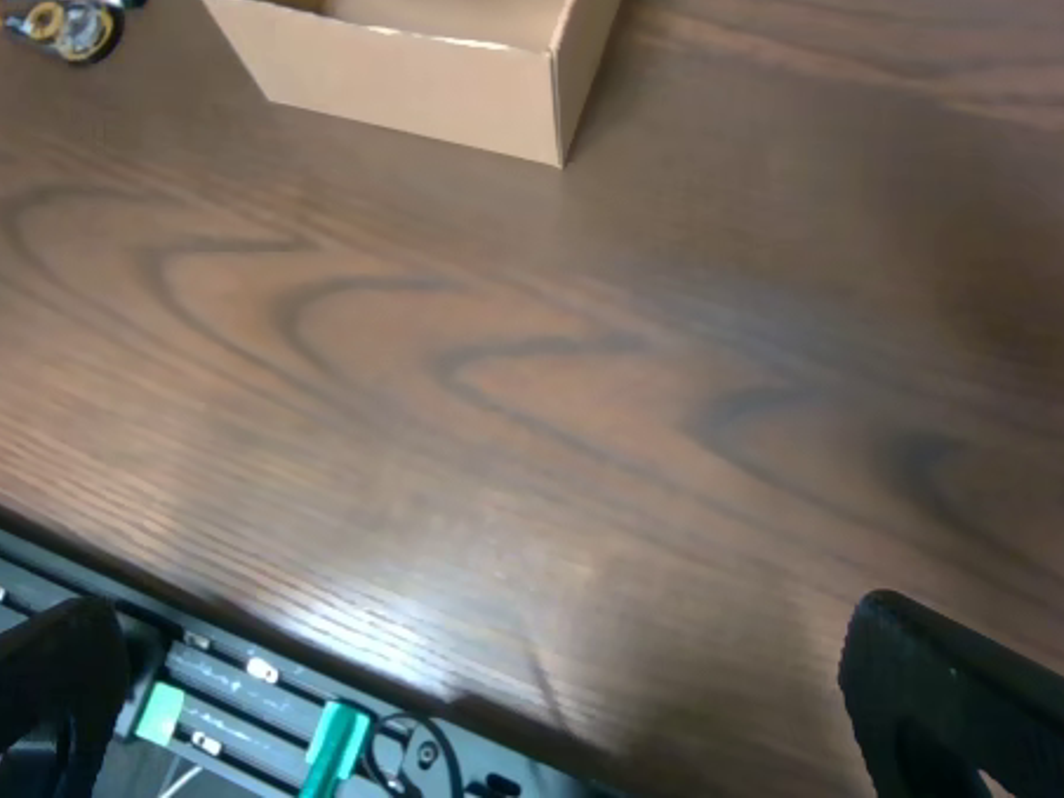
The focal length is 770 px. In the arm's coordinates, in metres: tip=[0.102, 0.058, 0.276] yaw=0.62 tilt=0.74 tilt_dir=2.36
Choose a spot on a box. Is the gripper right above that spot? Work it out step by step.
Box: pixel (431, 43)
Spot straight below the gripper: (566, 619)
Error right in the image ~ -0.053 m
Error up in the image ~ 0.256 m
Image right, in the arm's axes = (cos(yaw), sin(yaw)) = (cos(0.62), sin(0.62)) = (0.814, 0.581)
Image up, in the arm's axes = (-sin(yaw), cos(yaw)) = (-0.581, 0.814)
Move = error right * image right + error up * image up = -0.053 * (0.814, 0.581) + 0.256 * (-0.581, 0.814) = (-0.192, 0.178) m
Goal = tip + move = (0.102, 0.058) + (-0.192, 0.178) = (-0.090, 0.236) m
Length of the move = sqrt((-0.192)**2 + 0.178**2) = 0.262 m
Lined up (within 0.02 m)? 0.262 >= 0.02, so no
